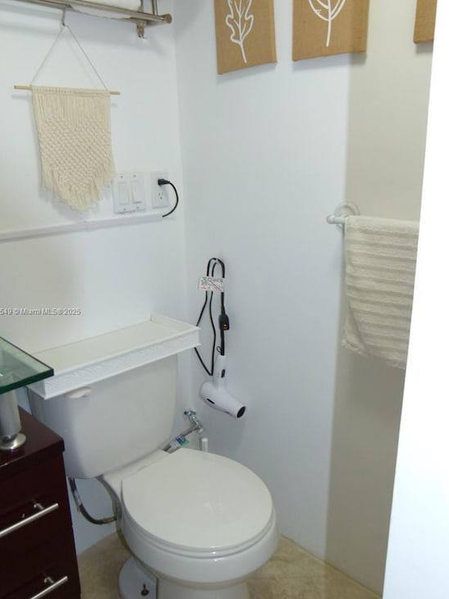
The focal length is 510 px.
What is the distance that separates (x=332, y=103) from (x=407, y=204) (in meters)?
0.34

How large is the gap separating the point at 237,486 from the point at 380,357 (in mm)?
538

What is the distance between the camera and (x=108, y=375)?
143cm

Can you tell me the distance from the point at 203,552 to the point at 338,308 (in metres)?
0.74

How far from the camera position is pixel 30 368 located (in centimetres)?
104

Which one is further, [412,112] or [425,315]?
[412,112]

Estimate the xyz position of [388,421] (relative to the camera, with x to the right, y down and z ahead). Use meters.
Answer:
(0.47, 0.35, 1.44)

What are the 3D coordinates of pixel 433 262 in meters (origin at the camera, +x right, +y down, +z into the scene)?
(0.19, -0.03, 0.47)

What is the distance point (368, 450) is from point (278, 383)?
355 mm

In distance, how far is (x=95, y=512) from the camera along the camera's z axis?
177 centimetres

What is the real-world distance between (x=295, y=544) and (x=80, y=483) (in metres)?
0.79

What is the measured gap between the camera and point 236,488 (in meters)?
1.42

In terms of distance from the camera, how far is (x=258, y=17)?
1424 mm

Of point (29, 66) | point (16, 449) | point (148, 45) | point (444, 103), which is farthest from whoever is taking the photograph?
point (148, 45)

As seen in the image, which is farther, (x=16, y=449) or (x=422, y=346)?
(x=16, y=449)

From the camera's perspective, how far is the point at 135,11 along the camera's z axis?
1.43 meters

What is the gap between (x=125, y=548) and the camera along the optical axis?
5.99ft

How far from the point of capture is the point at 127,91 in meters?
1.58

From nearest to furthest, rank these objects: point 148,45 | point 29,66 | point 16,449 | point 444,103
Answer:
point 444,103 → point 16,449 → point 29,66 → point 148,45

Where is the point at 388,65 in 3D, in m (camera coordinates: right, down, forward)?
(0.39, -0.56, 1.23)

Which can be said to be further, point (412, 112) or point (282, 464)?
point (282, 464)

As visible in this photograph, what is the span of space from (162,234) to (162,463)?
76cm

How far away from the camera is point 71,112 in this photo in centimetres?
143
